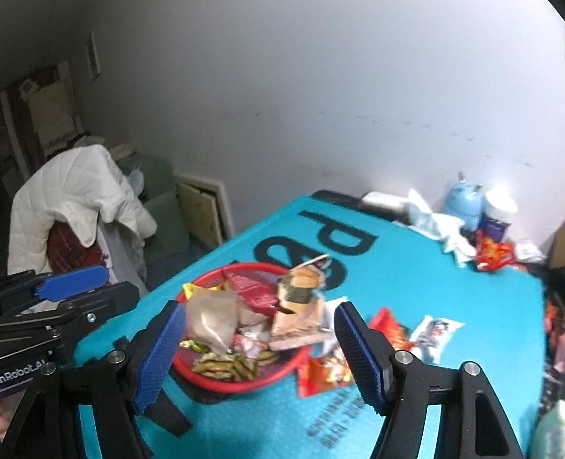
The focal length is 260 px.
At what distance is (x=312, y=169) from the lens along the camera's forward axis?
2.196 ft

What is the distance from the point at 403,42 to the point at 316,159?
0.371 metres

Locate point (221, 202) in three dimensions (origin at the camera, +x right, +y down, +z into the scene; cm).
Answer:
(-24.1, -10.7, 100.3)

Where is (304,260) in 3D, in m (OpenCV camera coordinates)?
(0.037, 0.051, 0.425)

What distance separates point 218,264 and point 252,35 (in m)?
0.599

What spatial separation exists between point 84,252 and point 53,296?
0.635 metres

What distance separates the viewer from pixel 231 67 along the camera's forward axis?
645 millimetres

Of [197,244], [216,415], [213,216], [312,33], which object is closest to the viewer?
[216,415]

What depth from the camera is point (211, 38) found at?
0.621 meters

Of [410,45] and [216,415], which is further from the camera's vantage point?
[410,45]

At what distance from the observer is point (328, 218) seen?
0.520 m

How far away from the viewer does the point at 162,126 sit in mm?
1041

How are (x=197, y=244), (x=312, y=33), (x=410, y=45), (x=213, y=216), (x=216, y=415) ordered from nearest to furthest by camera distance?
1. (x=216, y=415)
2. (x=410, y=45)
3. (x=312, y=33)
4. (x=213, y=216)
5. (x=197, y=244)

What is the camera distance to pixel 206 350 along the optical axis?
0.794 ft

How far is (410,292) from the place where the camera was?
343mm

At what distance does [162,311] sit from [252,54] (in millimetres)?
708

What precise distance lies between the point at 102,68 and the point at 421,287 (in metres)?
2.095

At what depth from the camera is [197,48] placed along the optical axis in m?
0.675

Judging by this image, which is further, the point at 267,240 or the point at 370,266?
the point at 267,240

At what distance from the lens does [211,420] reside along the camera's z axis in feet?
0.699

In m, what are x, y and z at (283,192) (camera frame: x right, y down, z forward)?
(0.002, -0.112, 0.783)

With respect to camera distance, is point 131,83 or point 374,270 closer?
point 374,270

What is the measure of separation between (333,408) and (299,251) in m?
0.271
